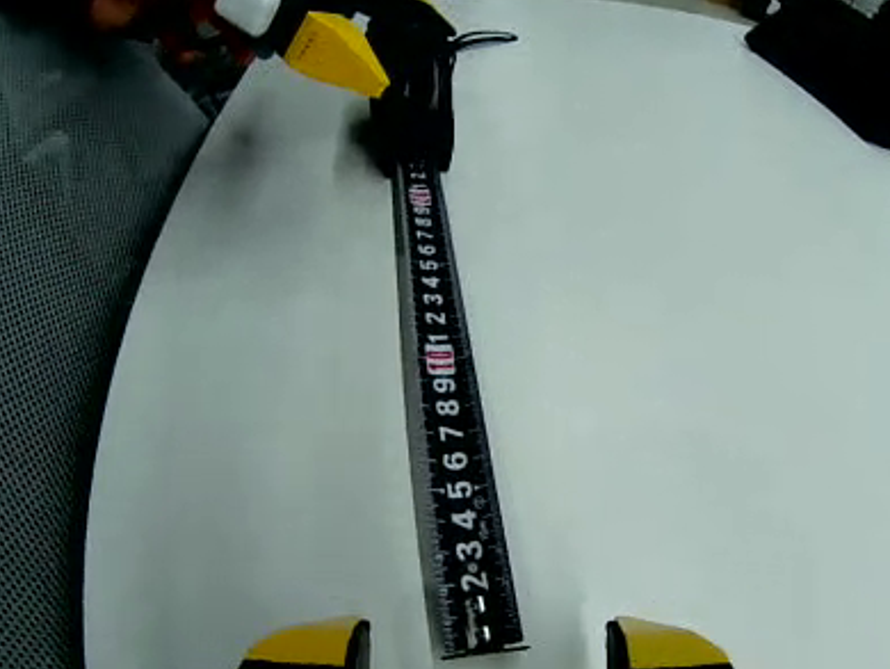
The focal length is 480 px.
Q: is the tape measure over 0.05 m wide
Reply YES or NO.
A: NO
Q: What distance separates the tape measure from the camera?
A: I'd say 0.148 m.
